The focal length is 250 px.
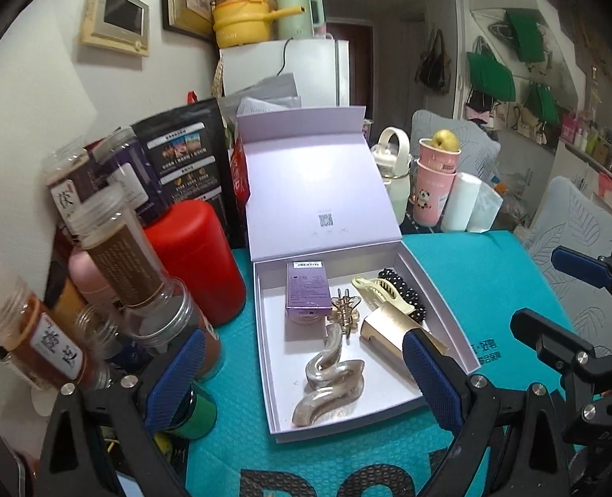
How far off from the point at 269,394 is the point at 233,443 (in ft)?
0.248

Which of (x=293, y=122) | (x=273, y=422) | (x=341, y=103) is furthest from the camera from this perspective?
(x=341, y=103)

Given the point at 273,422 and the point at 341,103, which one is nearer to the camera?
the point at 273,422

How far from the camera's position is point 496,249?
404 mm

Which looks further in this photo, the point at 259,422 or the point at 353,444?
the point at 259,422

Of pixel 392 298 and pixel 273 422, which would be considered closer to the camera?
pixel 273 422

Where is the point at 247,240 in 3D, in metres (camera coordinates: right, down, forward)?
(-0.088, -0.013, 0.364)

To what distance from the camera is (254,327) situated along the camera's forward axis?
0.317 metres

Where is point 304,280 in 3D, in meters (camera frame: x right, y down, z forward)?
(-0.002, 0.039, 0.304)

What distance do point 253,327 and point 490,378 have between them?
333mm

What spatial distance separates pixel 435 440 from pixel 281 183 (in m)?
0.403

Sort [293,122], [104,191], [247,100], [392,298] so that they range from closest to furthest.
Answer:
[104,191] < [392,298] < [293,122] < [247,100]

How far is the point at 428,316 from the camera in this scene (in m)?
0.296

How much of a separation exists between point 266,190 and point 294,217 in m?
0.064

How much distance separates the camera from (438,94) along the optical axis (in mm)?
1693

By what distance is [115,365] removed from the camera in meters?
0.185

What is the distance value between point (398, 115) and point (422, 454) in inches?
127.90

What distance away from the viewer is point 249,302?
1.144 ft

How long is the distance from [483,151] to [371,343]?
588mm

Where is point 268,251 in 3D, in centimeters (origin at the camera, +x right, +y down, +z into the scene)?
(-5.1, 0.3, 33.4)

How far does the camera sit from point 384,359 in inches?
10.57

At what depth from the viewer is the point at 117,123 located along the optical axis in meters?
0.325

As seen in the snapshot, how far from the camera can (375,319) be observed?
27.2 cm
